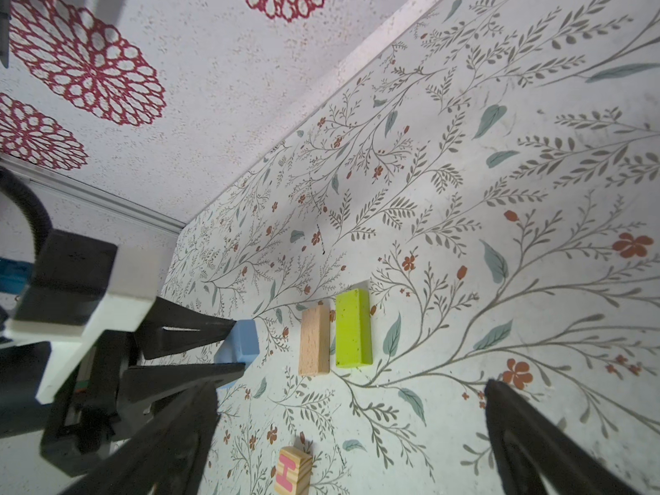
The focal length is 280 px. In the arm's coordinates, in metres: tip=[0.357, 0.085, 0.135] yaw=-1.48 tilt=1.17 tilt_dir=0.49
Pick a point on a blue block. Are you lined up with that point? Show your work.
Blue block: pixel (238, 349)
Where the gripper would land if it went straight down: (484, 405)
Gap right in the picture ~ -0.145 m
Gap up in the picture ~ 0.037 m
Picture right, in the arm's axes = (cos(yaw), sin(yaw)) = (cos(-1.48), sin(-1.48)) = (0.091, -0.996)
Picture up, in the arm's axes = (-sin(yaw), cos(yaw)) = (0.996, 0.091)
Move = gap right * picture right + gap up * picture up = -0.145 * (0.091, -0.996) + 0.037 * (0.996, 0.091) = (0.024, 0.148) m
Goal = tip + move = (0.357, 0.085) + (0.024, 0.148) = (0.381, 0.233) m
Length of the move = sqrt(0.024**2 + 0.148**2) = 0.150 m
Lined up (within 0.02 m)? 0.150 >= 0.02, so no
